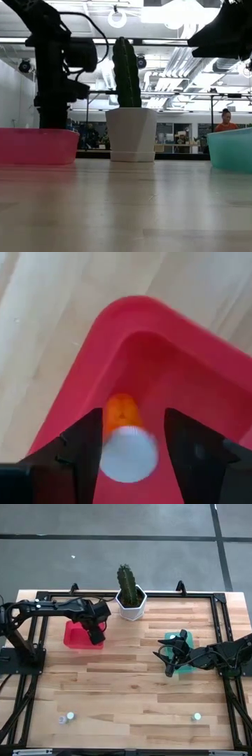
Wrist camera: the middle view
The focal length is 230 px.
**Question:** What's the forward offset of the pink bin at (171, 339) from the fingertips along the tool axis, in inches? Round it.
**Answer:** 2 inches from the fingertips.

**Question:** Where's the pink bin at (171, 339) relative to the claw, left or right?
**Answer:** Going by the photo, right.

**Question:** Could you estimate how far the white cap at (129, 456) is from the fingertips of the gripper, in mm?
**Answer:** My estimate: 19 millimeters.

